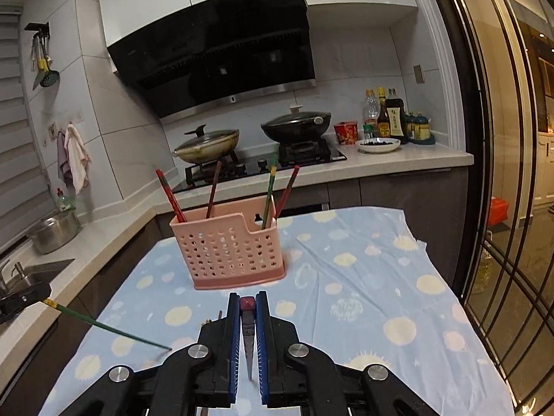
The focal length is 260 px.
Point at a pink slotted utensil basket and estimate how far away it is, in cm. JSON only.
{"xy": [227, 250], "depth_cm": 44.5}
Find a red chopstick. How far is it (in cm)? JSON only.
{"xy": [161, 176], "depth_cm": 46.3}
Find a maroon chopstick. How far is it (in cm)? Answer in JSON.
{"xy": [216, 177], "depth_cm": 46.2}
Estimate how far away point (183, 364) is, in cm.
6.6
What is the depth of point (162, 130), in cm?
136.6
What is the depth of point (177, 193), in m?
1.023
